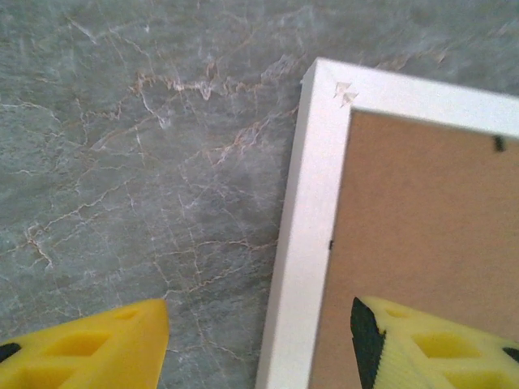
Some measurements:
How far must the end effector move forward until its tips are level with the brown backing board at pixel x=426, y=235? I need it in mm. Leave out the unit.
64
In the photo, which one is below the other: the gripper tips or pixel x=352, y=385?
pixel x=352, y=385
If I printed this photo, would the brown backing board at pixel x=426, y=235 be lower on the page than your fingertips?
no
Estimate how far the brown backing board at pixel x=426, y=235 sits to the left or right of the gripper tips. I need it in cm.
right: 8.2
